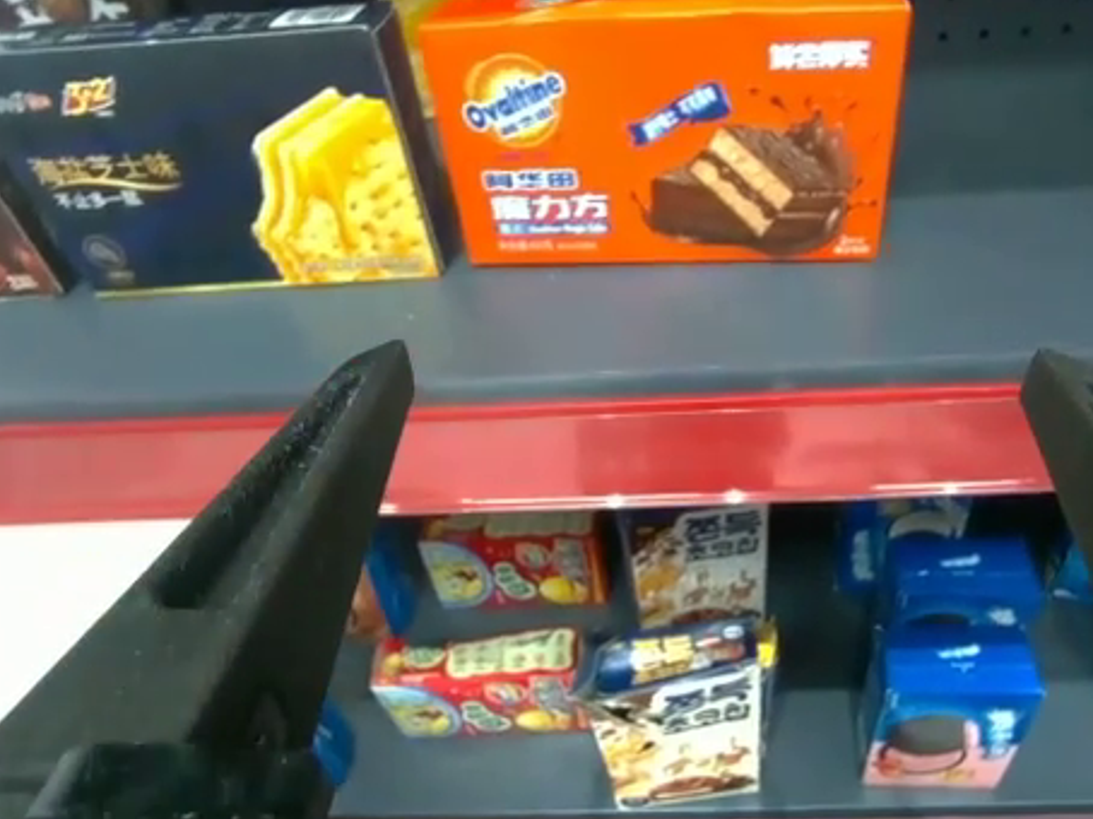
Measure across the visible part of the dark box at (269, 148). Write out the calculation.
Actual size ≈ 15.7 cm
Opposite edges: (11, 168), (427, 137)
Size in the image = √((427 − 11)² + (168 − 137)²) = 417 px
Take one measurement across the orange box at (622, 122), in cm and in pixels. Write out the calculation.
Actual size ≈ 16.8 cm
Opposite edges: (438, 125), (895, 118)
Size in the image = √((895 − 438)² + (125 − 118)²) = 457 px
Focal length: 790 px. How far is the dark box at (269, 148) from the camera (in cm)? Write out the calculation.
Depth = focal length × actual size / size in the image = 790 × 15.7 / 417 = 29.7 cm
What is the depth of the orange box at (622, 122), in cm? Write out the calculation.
Depth = focal length × actual size / size in the image = 790 × 16.8 / 457 = 29.0 cm
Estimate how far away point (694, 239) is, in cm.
32.1
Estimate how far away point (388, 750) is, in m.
0.60
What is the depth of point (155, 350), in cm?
30.3
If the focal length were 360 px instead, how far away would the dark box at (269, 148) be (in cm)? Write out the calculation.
Depth = focal length × actual size / size in the image = 360 × 15.7 / 417 = 13.6 cm
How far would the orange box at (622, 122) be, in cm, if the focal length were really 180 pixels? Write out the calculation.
Depth = focal length × actual size / size in the image = 180 × 16.8 / 457 = 6.6 cm
